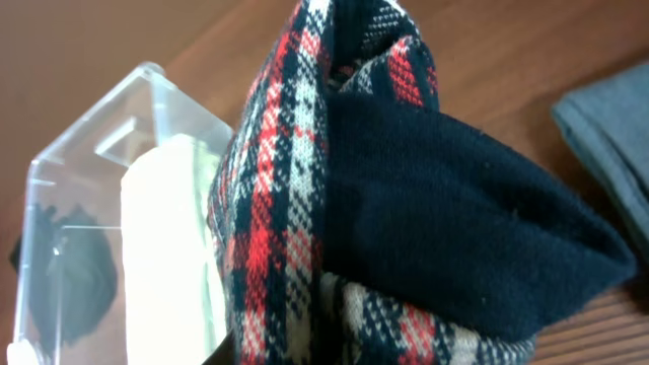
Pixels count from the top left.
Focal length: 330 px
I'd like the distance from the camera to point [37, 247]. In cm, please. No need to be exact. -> 42 centimetres
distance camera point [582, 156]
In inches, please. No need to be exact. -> 10 inches
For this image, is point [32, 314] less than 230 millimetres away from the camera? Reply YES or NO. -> NO
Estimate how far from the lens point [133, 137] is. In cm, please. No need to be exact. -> 45 centimetres
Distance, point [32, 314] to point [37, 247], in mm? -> 81 millimetres
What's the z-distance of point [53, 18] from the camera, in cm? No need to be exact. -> 47 centimetres
